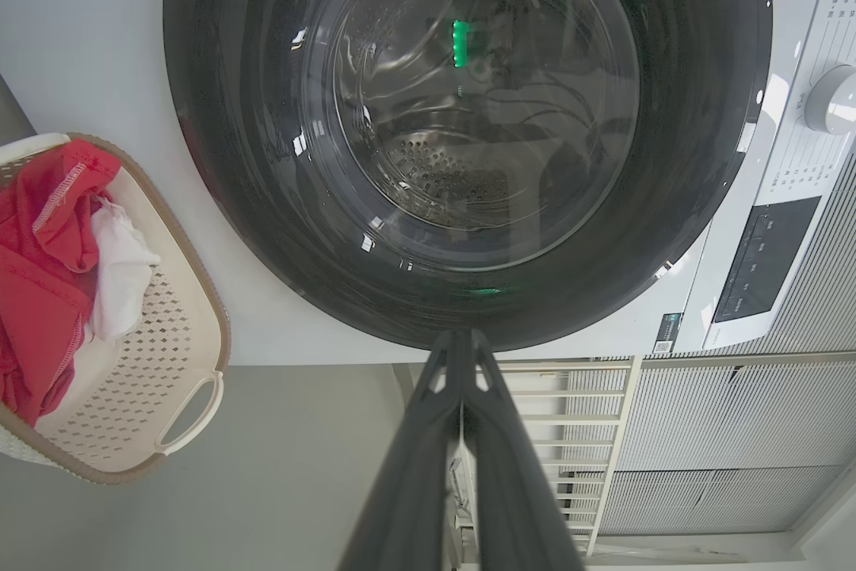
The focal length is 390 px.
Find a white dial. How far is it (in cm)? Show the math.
Pixel: (845, 92)
Edges: (833, 134), (850, 65)
Size in the image = √((850 − 833)² + (134 − 65)²) = 71 px
True size ≈ 5.8 cm
Distance = focal length × true size / size in the image = 390 × 5.8 / 71 = 31.9 cm
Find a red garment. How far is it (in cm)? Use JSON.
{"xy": [56, 185], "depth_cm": 30.4}
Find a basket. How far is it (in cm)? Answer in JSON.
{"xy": [140, 373], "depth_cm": 47.1}
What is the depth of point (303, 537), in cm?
92.4
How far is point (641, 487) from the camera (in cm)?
251.6
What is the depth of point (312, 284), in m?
0.427
